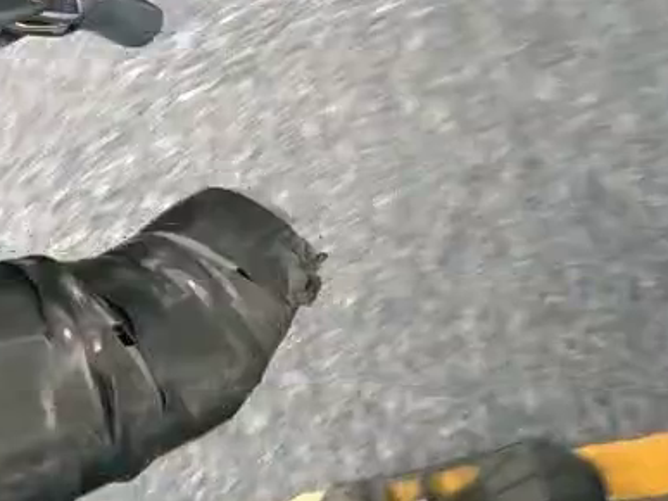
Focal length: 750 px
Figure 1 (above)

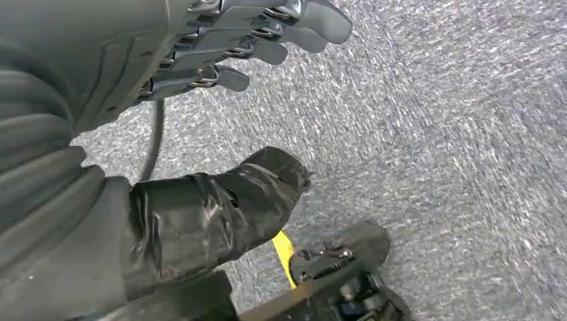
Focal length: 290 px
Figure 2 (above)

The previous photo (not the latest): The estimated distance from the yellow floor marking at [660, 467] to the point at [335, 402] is 149 mm.
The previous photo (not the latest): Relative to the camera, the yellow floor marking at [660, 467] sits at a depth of 357 mm.
